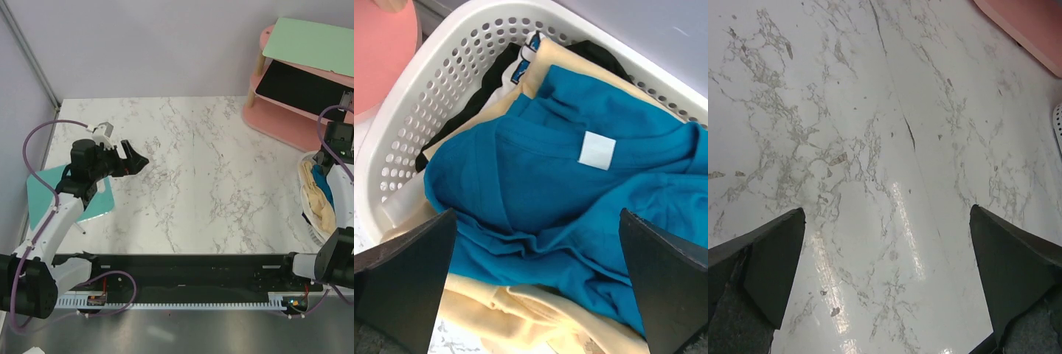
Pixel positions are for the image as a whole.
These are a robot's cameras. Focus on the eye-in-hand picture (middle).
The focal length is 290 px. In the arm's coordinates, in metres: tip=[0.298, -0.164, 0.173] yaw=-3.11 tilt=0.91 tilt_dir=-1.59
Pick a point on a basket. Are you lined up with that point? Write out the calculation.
Basket: pixel (416, 125)
Spot straight below the gripper: (531, 210)
Offset right in the image ≈ -0.095 m
Offset up in the image ≈ 0.069 m
Image right, in the arm's axes = (cos(yaw), sin(yaw)) = (cos(-3.11), sin(-3.11)) = (-1.000, -0.032)
Image up, in the arm's axes = (-sin(yaw), cos(yaw)) = (0.032, -1.000)
Move = offset right * image right + offset up * image up = -0.095 * (-1.000, -0.032) + 0.069 * (0.032, -1.000) = (0.097, -0.066) m
Target = tip + move = (0.298, -0.164) + (0.097, -0.066) = (0.395, -0.230) m
Distance to move = sqrt(0.097^2 + (-0.066)^2) = 0.117 m
Lined up (within 0.02 m)? 0.117 >= 0.02, so no
